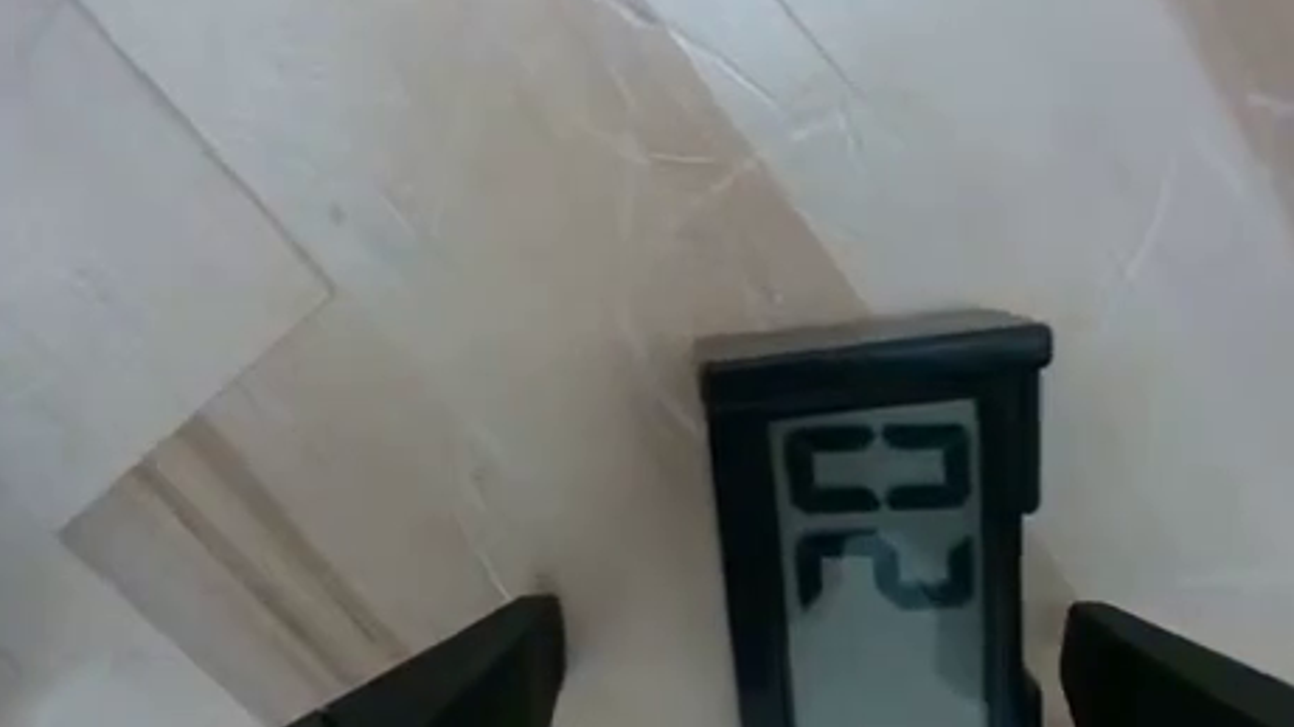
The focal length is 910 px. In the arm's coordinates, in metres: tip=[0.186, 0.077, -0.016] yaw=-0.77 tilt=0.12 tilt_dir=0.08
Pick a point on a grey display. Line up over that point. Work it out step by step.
Grey display: pixel (882, 604)
Spot straight below the gripper: (818, 638)
Offset right in the picture: about 0.006 m
Offset up in the picture: about 0.008 m
Picture right, in the arm's axes = (cos(yaw), sin(yaw)) = (cos(-0.77), sin(-0.77)) = (0.718, -0.696)
Picture up, in the arm's axes = (-sin(yaw), cos(yaw)) = (0.696, 0.718)
Move = offset right * picture right + offset up * picture up = 0.006 * (0.718, -0.696) + 0.008 * (0.696, 0.718) = (0.010, 0.002) m
Goal = tip + move = (0.186, 0.077) + (0.010, 0.002) = (0.196, 0.079) m
Length of the move = sqrt(0.010^2 + 0.002^2) = 0.010 m
Lined up to begin with (within 0.02 m)? 0.010 < 0.02, so yes
